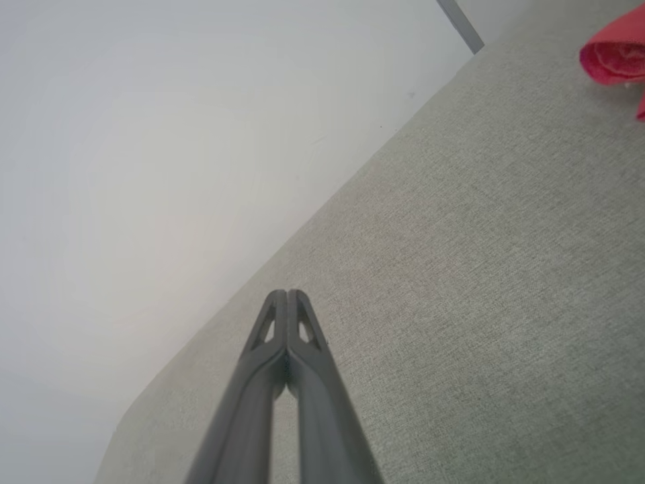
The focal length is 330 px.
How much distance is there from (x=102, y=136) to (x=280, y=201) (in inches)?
10.71

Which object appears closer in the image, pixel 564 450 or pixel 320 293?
pixel 564 450

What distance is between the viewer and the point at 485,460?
15.4 centimetres

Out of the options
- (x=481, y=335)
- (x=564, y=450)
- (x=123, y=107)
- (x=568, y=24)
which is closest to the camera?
(x=564, y=450)

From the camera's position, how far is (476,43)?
1.688 ft

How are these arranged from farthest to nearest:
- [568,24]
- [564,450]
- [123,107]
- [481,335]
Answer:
[123,107], [568,24], [481,335], [564,450]

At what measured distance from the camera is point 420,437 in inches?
6.98

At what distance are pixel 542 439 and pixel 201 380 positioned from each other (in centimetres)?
35.7

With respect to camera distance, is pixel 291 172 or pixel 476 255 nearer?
pixel 476 255

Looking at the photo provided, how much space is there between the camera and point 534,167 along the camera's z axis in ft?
0.727

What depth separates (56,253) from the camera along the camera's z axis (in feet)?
1.550

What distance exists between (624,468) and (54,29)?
1.984 ft

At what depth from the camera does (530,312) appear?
0.174 metres

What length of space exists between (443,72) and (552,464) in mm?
524

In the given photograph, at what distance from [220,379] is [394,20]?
1.711ft

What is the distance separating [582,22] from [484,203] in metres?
0.186

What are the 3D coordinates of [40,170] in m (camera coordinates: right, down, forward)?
(-0.398, -0.102, 0.423)

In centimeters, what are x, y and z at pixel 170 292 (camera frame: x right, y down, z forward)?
(-26.4, 8.9, 55.3)

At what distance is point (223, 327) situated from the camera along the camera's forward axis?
0.445 meters

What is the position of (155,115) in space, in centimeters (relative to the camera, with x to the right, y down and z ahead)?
(-23.0, -17.5, 43.6)

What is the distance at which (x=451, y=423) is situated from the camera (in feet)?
0.562

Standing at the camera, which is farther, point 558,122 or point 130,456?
point 130,456

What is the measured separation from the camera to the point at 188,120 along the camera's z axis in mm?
451
